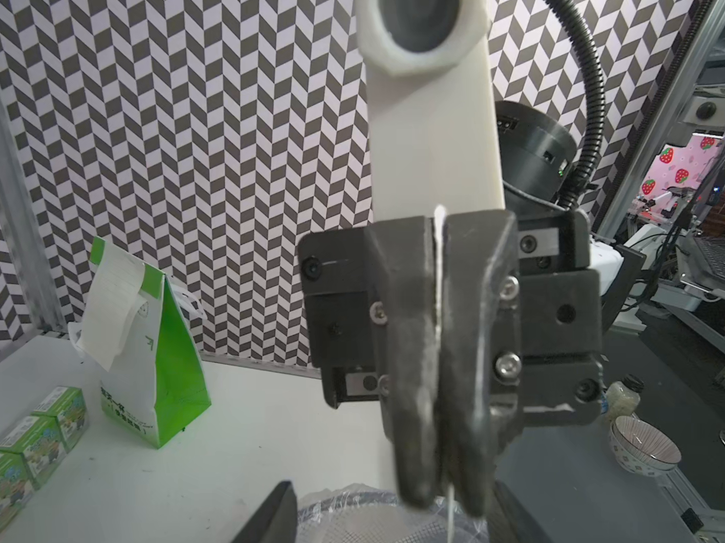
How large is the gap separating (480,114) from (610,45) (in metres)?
0.587

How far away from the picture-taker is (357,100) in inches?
21.45

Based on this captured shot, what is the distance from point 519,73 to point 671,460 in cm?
68.0

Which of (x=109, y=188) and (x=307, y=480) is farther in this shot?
(x=109, y=188)

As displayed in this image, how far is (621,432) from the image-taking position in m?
0.613

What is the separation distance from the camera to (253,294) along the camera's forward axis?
674 millimetres

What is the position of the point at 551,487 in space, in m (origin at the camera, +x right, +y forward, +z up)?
(0.321, 0.552, -0.345)

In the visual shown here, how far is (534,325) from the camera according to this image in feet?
0.365

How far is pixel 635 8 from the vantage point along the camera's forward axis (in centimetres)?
48.9

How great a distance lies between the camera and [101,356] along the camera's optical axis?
0.437m

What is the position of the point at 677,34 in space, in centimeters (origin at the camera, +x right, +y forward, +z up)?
(45.7, 50.2, 32.4)

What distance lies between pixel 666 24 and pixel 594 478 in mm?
688

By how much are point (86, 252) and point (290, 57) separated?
475 mm

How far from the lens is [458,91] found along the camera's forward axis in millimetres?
100

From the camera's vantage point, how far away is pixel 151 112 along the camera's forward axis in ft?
1.784

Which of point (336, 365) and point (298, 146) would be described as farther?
point (298, 146)

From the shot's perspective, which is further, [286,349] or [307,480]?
[286,349]
